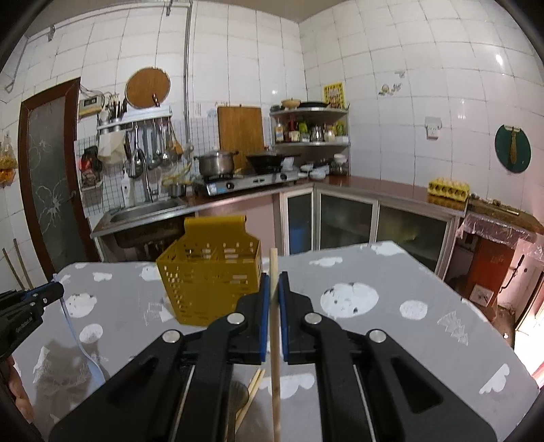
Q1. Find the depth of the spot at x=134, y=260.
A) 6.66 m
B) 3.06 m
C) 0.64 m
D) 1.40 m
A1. D

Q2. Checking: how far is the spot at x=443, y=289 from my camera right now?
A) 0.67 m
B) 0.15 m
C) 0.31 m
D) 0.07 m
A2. C

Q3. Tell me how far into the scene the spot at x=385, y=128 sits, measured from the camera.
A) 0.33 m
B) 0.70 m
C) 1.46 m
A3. C

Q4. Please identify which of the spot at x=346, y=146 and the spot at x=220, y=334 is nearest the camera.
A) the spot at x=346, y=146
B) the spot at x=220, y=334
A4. B

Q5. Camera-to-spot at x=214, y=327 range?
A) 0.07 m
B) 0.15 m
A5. A

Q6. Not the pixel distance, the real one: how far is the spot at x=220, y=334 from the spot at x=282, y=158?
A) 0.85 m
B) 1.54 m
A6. B

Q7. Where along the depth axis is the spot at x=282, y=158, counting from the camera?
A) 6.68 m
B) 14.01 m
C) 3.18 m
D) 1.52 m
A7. D

